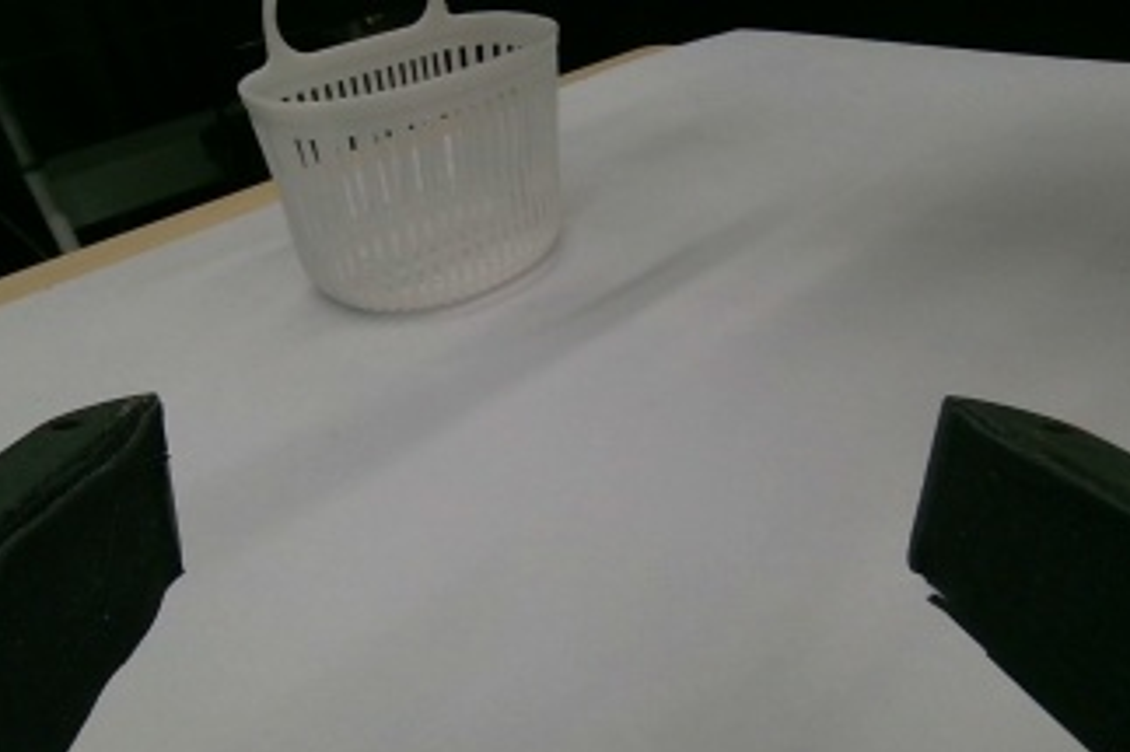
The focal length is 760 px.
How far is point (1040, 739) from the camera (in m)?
0.162
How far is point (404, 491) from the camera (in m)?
0.247
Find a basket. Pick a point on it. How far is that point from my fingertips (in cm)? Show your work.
Where the fingertips would meet: at (557, 433), depth ≈ 11.2 cm
Basket: at (404, 117), depth ≈ 28.4 cm
Forward = object depth - fingertip depth = 28.4 - 11.2 = 17.2 cm
Right of the fingertips ≈ -4.2 cm
Down from the fingertips ≈ -11.5 cm
Total distance = √(forward² + right² + down²) = √(17.2² + (-4.2)² + (-11.5)²) = 21.1 cm
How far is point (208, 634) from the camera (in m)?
0.209
